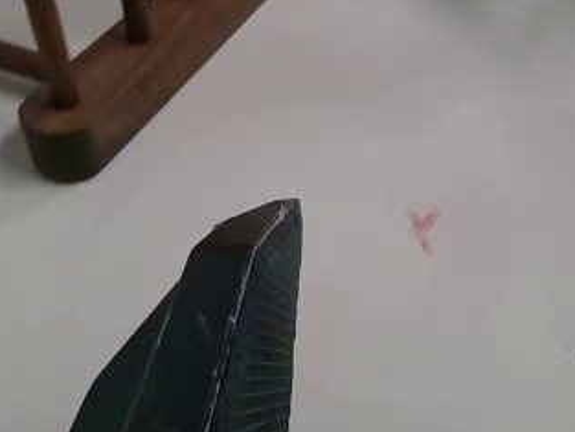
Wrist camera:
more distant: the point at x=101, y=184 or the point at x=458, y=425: point at x=101, y=184
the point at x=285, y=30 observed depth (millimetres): 282
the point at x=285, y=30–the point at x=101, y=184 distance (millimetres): 101
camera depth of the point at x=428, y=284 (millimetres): 199
